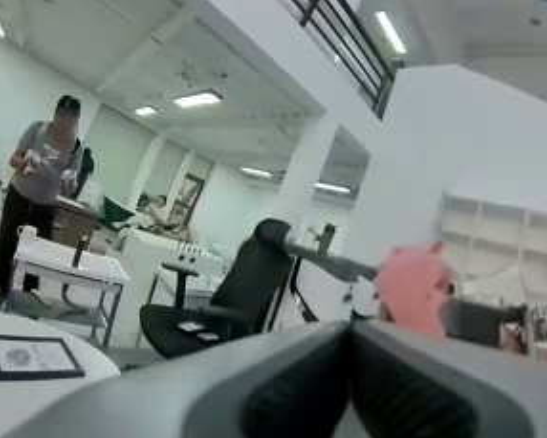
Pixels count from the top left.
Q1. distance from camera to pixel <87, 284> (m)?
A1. 1.77

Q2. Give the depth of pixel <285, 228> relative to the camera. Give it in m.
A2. 1.95

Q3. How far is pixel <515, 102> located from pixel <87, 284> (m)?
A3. 4.04

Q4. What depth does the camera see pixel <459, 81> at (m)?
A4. 2.68

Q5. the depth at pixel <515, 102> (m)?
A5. 2.18

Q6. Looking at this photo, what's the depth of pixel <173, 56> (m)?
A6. 3.35

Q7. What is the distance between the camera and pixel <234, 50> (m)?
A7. 2.75

